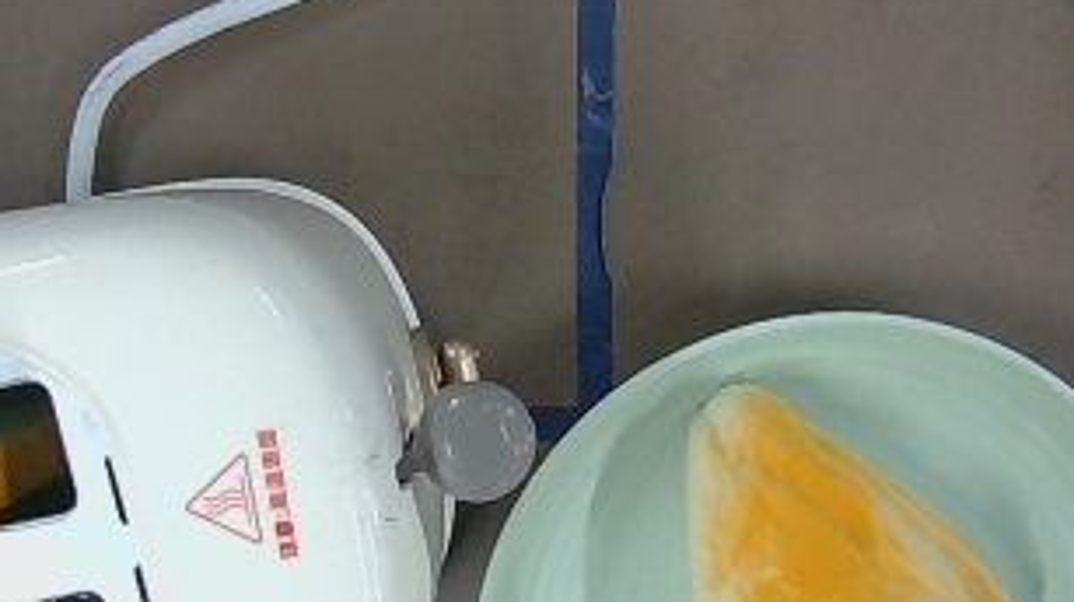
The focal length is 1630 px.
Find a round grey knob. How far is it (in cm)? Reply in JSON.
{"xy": [470, 442], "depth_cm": 31.8}
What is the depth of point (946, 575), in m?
0.420
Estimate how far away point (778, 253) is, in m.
0.441
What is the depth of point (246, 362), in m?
0.295
